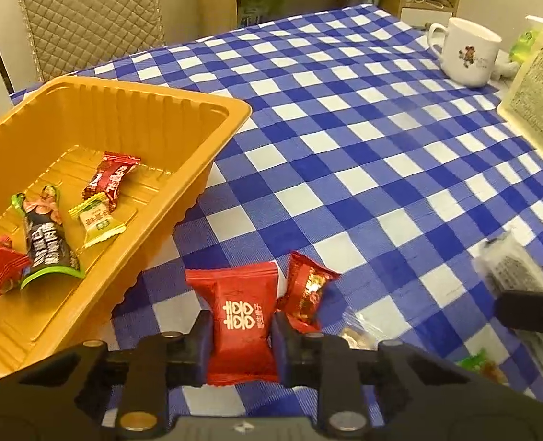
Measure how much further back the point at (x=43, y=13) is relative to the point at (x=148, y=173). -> 47.7 cm.
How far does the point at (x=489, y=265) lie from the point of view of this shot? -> 15.9 cm.
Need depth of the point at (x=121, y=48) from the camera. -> 96.2 cm.
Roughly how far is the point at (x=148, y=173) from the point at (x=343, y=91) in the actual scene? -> 23.7 cm.
